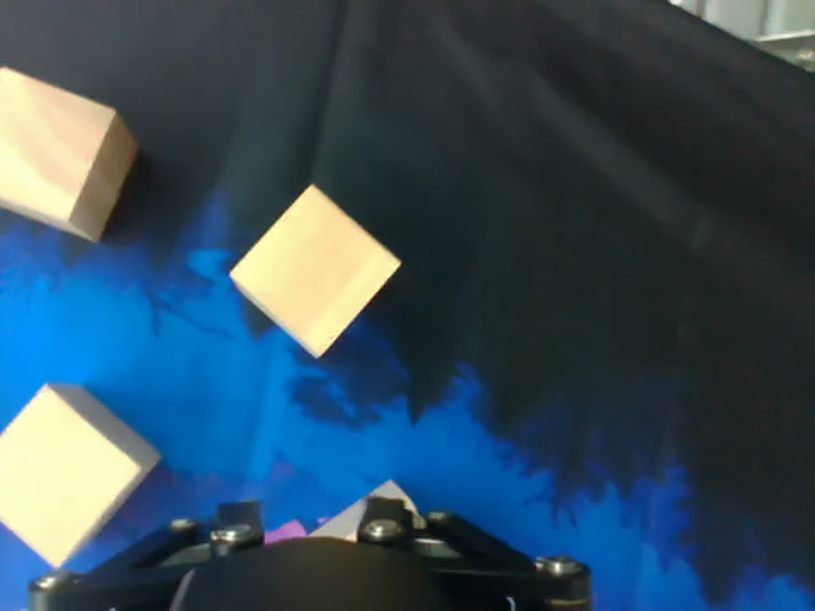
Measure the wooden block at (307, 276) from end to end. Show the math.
Physical size ~ 6.0 cm
Edge pixels: (272, 317), (355, 223)
Size in the image = sqrt((355 - 272)**2 + (317 - 223)**2) = 125 px
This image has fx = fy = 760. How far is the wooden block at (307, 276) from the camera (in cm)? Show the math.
Depth = focal length * physical size / size in the image = 760 * 6.0 / 125 = 36.5 cm
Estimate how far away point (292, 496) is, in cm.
40.7
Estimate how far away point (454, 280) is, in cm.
42.3
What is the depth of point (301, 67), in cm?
43.4
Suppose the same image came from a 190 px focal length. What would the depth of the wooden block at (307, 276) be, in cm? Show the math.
Depth = focal length * physical size / size in the image = 190 * 6.0 / 125 = 9.1 cm
